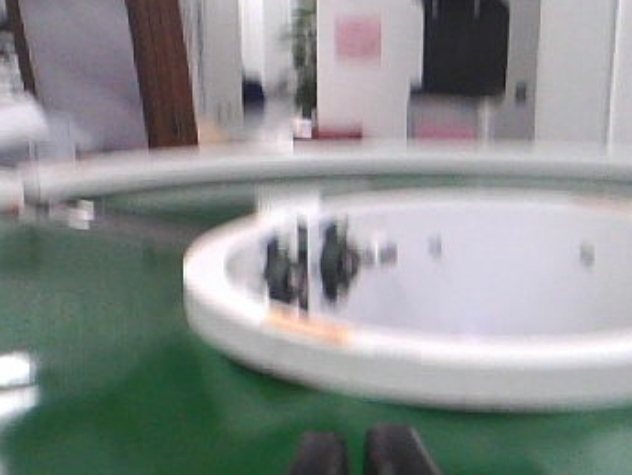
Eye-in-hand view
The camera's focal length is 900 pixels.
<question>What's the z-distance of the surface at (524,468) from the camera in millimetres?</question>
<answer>543 mm.</answer>
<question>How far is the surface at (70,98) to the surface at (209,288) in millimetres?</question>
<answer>1490 mm.</answer>
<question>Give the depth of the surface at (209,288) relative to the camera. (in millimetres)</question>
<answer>774 mm.</answer>
